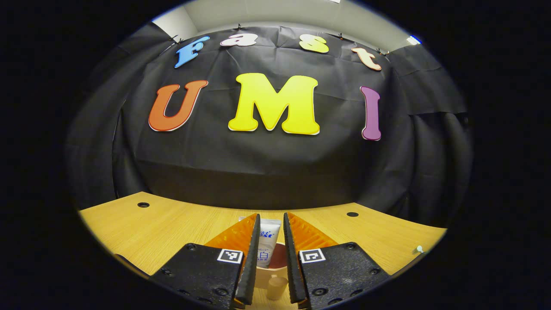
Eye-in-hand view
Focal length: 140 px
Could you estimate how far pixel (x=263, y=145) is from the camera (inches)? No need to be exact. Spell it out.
Seventeen inches

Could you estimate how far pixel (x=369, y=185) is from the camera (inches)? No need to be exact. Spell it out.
Twenty-one inches

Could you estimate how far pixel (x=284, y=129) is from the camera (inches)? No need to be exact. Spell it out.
Eighteen inches

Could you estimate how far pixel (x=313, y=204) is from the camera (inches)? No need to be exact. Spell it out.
Nineteen inches

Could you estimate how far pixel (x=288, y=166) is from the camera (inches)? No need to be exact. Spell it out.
Seventeen inches

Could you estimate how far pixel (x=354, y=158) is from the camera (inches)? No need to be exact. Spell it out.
Twenty inches

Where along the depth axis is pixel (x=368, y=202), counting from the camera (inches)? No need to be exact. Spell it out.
Twenty-one inches

